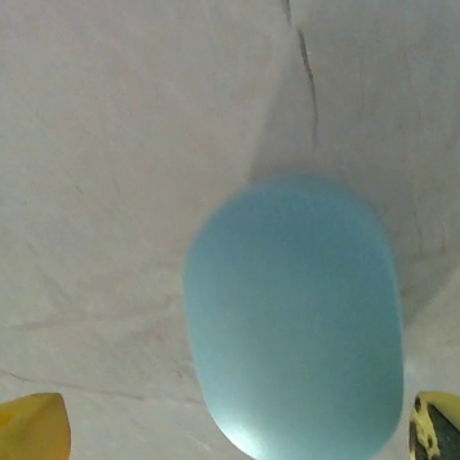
Relative to my fingers, the blue case located at (x=294, y=318) is on my right.
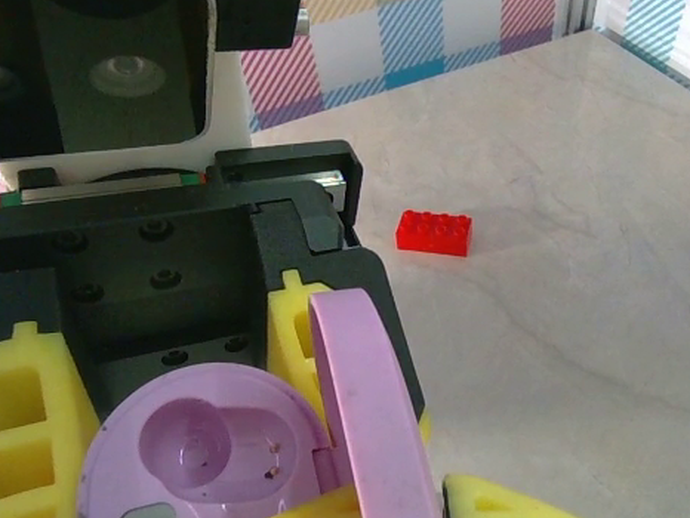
Relative to my fingers, the small red brick is on my right.
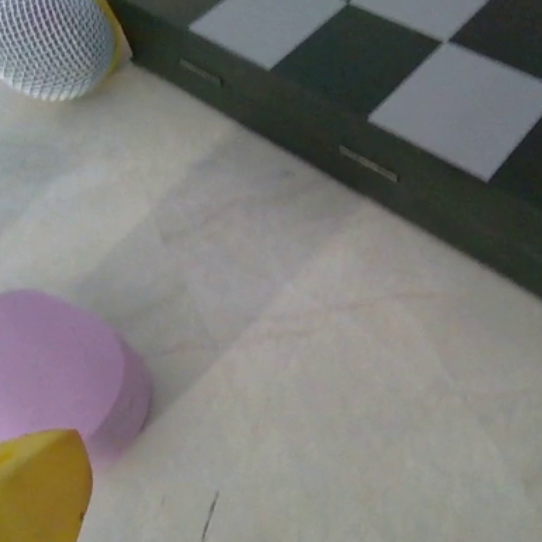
Relative to my fingers, the purple case located at (x=34, y=366) is on my left.
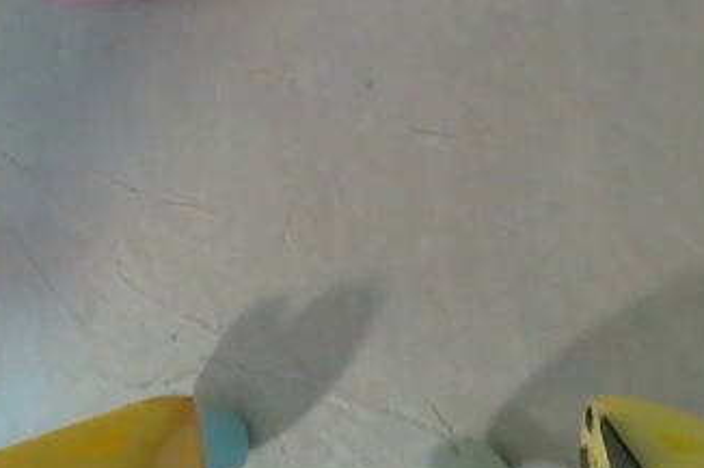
Relative to my fingers, the blue earbud is on my left.
